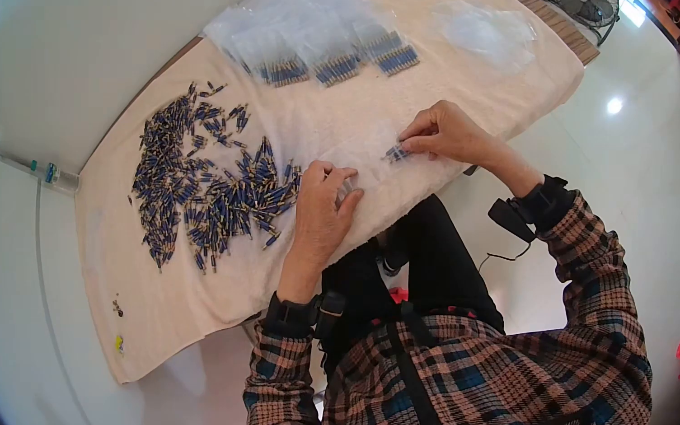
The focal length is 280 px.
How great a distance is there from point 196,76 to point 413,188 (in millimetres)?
540

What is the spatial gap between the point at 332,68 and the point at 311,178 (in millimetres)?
203

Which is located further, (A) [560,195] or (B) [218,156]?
(B) [218,156]

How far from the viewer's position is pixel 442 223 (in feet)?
2.074

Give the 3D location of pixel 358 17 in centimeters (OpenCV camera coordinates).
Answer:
(2.4, -32.9, 38.7)

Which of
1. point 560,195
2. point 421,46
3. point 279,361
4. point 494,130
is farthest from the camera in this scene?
point 421,46

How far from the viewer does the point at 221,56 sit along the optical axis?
0.507 metres

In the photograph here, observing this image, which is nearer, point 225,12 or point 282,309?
point 282,309

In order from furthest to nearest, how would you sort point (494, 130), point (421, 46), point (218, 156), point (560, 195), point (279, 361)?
1. point (218, 156)
2. point (421, 46)
3. point (494, 130)
4. point (279, 361)
5. point (560, 195)

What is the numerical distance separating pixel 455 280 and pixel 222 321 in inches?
19.35

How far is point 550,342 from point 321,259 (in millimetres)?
290

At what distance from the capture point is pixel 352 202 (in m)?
0.361

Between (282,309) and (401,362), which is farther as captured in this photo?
(282,309)

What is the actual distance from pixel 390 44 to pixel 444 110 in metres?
0.196

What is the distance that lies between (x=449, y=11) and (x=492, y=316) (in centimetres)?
63.5

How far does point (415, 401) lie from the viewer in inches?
8.07

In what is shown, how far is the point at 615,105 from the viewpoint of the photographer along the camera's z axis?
1098mm

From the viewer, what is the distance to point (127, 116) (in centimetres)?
58.8

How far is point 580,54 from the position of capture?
319 mm

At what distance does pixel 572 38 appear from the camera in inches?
12.88

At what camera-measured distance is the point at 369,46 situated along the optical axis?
0.404 m

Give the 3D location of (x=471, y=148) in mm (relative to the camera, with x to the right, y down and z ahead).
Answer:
(148, -71, 282)

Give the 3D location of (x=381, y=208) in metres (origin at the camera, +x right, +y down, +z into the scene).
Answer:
(0.056, -0.005, 0.370)
